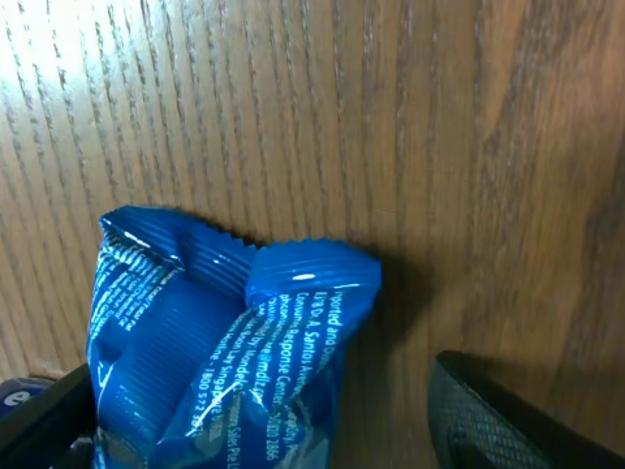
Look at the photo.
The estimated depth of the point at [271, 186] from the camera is 9 cm.
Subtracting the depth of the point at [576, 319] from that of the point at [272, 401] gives -3 cm.
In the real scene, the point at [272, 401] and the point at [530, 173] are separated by 6 cm, point to point.
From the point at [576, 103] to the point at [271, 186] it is 6 cm.
